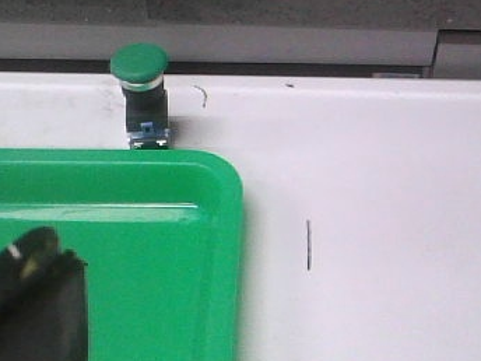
Starting from the centre of the picture, which direction leads away from the green tray at [151, 217], left or right? Right.
Nudging the green button at [139, 63] so it sits nearer the image's vertical centre line means moving it which way, right or left? Right.
